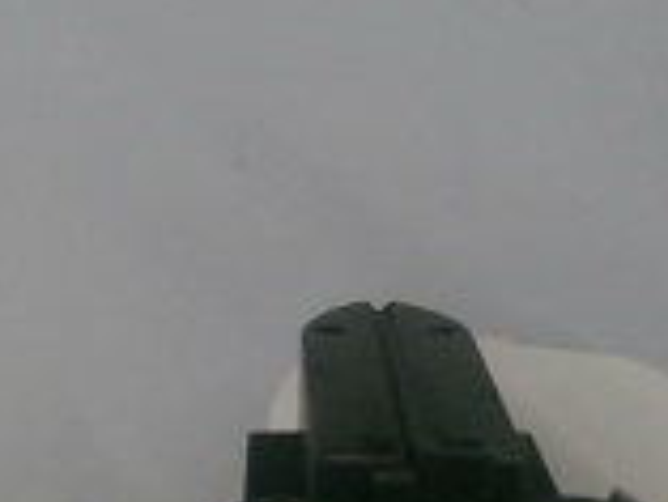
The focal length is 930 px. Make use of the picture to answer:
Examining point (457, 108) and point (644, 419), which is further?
point (457, 108)

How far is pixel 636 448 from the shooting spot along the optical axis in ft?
0.43

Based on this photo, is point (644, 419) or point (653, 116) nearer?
point (644, 419)

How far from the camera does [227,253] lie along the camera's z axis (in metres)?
0.18

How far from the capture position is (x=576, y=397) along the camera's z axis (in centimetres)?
13.6

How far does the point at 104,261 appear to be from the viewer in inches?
7.13

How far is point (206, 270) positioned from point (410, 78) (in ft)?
0.21

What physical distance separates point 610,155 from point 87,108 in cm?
11.2

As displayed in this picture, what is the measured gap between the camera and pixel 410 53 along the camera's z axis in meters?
0.21

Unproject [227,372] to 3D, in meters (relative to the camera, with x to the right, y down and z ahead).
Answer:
(-0.020, 0.023, 0.170)

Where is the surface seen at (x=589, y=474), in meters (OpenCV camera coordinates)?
(0.036, 0.032, 0.130)

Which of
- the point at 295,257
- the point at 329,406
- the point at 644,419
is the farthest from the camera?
the point at 295,257

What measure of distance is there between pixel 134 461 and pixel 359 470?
0.10 m

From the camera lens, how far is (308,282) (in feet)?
0.59

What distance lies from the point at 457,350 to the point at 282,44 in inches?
5.15

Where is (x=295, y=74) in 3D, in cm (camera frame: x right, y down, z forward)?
(-0.9, -3.9, 20.7)

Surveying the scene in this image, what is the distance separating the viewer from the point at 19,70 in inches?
8.08

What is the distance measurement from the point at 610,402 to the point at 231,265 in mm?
78

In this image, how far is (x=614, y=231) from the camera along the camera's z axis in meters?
0.19

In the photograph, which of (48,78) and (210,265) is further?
(48,78)

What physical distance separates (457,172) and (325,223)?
0.099 feet

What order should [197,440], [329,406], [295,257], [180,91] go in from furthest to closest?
[180,91] > [295,257] > [197,440] > [329,406]

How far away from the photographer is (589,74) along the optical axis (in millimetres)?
210
